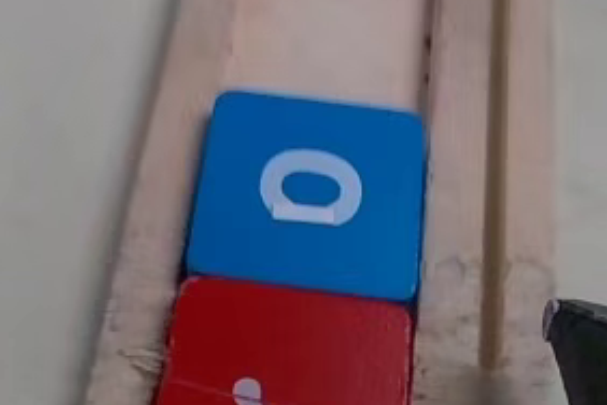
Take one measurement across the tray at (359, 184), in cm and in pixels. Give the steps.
Actual span ≈ 6.0 cm
Edges: (132, 183), (556, 186)
Span in pixels = sqrt((556 - 132)^2 + (186 - 183)^2) = 424 px
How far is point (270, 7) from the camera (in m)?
0.138
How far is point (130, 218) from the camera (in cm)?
11.9
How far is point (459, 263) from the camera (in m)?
0.113
